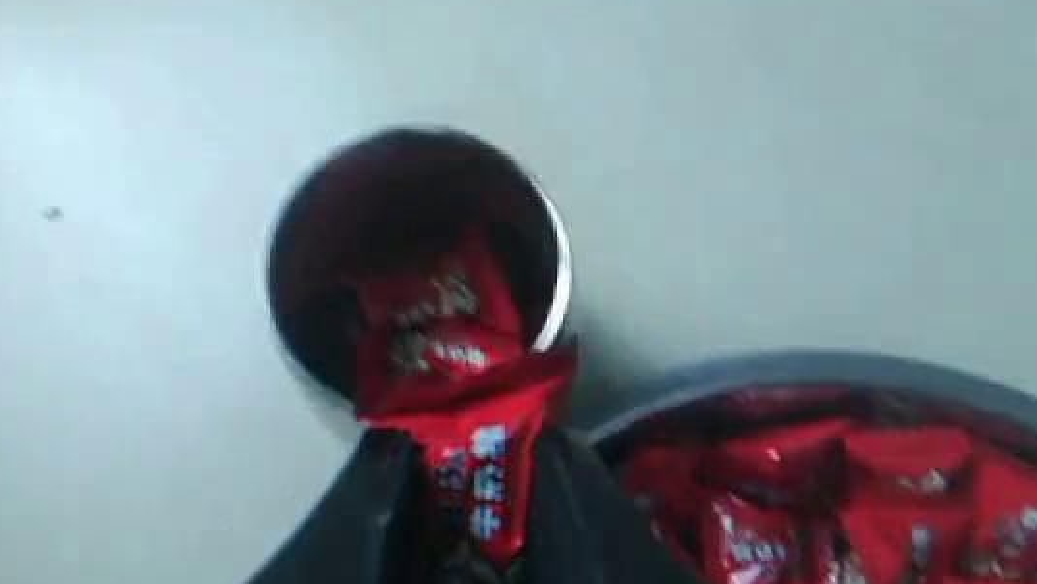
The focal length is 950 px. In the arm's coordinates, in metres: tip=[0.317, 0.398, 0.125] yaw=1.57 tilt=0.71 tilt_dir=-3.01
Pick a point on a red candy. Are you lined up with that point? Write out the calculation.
Red candy: pixel (746, 542)
Where the gripper would land if lowered vertically: (472, 495)
Gap right in the picture ≈ 0.056 m
Gap up in the picture ≈ 0.000 m
Picture right, in the arm's axes = (cos(yaw), sin(yaw)) = (cos(1.57), sin(1.57)) = (0.001, 1.000)
Picture up, in the arm's axes = (-sin(yaw), cos(yaw)) = (-1.000, 0.001)
Move = gap right · picture right + gap up · picture up = 0.056 · (0.001, 1.000) + 0.000 · (-1.000, 0.001) = (0.000, 0.056) m
Goal = tip + move = (0.317, 0.398) + (0.000, 0.056) = (0.317, 0.454) m
Length of the move = √(0.000² + 0.056²) = 0.056 m
Lined up (within 0.02 m)? 0.056 ≥ 0.02, so no
